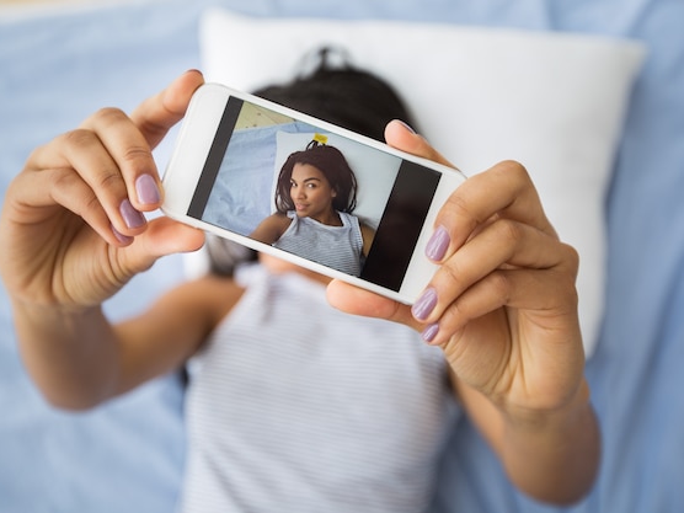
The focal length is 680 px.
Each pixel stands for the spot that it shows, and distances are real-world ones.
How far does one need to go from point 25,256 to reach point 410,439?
44 centimetres

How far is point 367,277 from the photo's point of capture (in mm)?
449

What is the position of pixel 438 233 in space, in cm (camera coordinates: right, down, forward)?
(6, -1, 44)

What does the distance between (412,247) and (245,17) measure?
0.60 metres

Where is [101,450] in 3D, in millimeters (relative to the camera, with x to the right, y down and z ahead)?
(-312, 252, 884)

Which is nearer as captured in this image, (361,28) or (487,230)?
(487,230)

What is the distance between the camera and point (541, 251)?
46 centimetres

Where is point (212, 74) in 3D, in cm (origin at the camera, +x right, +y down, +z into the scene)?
(-16, -23, 86)

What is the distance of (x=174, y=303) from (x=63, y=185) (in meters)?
0.36

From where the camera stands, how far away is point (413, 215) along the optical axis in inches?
17.8

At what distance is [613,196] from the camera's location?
2.86 feet

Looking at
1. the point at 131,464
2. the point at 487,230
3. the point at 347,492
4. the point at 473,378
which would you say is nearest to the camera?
the point at 487,230

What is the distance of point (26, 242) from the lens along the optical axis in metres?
0.53

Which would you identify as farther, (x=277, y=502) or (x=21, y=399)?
(x=21, y=399)

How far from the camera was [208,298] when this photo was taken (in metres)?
0.86

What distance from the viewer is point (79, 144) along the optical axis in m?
0.47

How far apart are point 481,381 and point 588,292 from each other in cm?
31

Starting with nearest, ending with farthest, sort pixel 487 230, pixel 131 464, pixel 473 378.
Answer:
pixel 487 230, pixel 473 378, pixel 131 464

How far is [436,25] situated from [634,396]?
1.73 ft

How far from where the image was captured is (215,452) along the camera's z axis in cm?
77

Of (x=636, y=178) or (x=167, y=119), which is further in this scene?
(x=636, y=178)

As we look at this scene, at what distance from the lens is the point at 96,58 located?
3.19ft

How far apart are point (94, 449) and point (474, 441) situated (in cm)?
49
